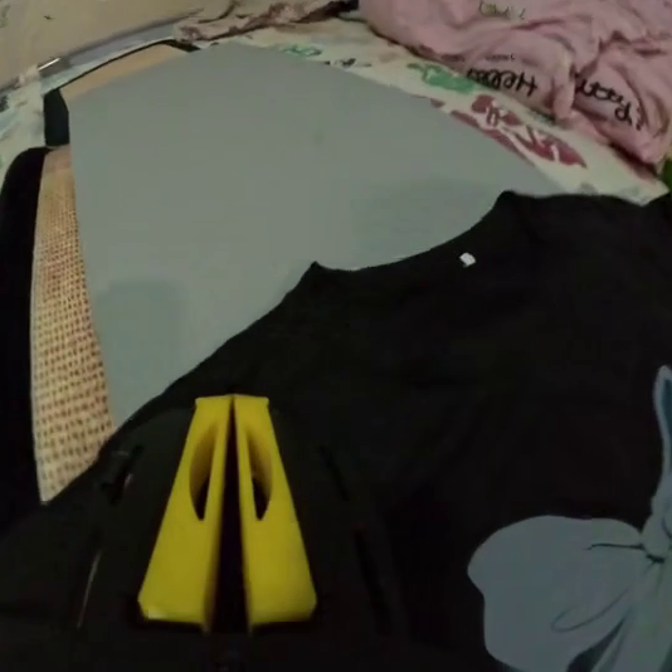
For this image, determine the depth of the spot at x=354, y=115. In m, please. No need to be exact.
0.44 m
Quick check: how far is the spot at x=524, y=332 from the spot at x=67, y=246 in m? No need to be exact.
0.40 m
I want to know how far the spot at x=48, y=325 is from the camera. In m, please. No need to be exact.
0.22 m
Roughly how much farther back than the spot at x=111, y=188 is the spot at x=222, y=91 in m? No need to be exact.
0.18 m
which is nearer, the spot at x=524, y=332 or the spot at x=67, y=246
the spot at x=524, y=332
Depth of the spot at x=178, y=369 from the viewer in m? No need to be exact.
0.20 m
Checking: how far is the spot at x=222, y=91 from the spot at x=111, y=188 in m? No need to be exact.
0.32 m
